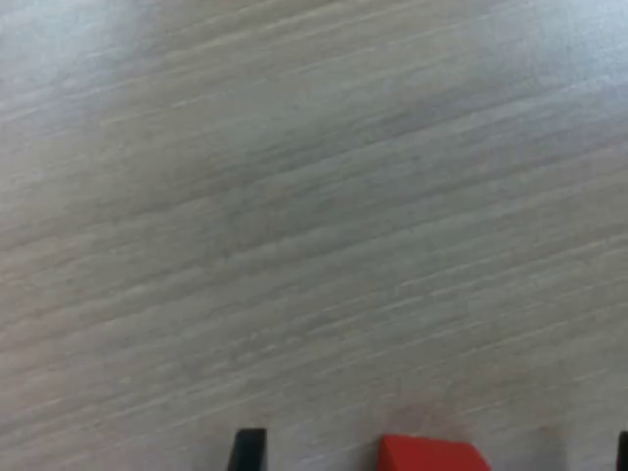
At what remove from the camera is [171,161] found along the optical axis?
15.5cm

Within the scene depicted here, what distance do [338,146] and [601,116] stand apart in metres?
0.07

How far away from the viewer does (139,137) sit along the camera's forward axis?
0.15 m

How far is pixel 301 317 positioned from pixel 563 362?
72mm

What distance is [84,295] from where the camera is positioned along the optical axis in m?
0.16

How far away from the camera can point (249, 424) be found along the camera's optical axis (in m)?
0.16

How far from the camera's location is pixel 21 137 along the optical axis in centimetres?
15.3

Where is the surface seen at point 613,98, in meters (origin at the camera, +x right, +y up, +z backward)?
(0.079, 0.036, -0.158)

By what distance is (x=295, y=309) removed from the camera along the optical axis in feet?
0.52

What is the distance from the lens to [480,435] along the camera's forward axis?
6.47 inches

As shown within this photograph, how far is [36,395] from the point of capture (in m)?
0.16

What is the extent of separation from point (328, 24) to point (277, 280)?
67mm

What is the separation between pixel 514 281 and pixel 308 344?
0.189 feet

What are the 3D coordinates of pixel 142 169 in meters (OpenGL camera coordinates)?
(-0.044, 0.018, -0.155)

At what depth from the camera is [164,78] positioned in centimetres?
15.3

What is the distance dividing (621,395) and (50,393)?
153 mm

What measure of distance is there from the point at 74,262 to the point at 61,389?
0.03m

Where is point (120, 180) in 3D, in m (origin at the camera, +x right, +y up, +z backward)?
(-0.050, 0.015, -0.155)
